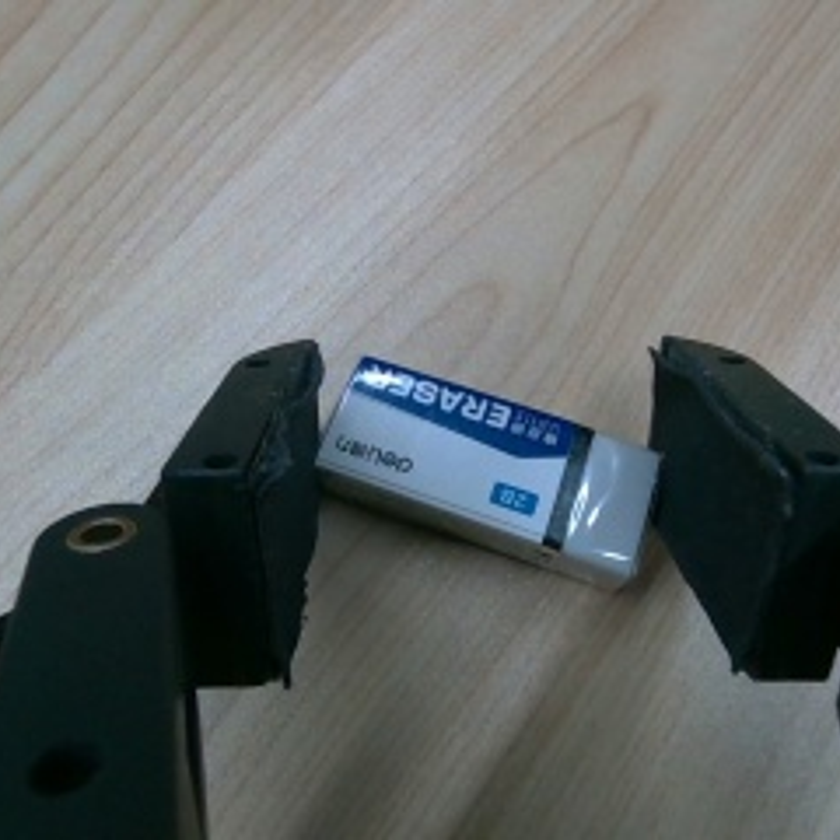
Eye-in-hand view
What's the actual width across the eraser (mm)?

17

how far away is the eraser from the camera in this shot
Use mm.

92

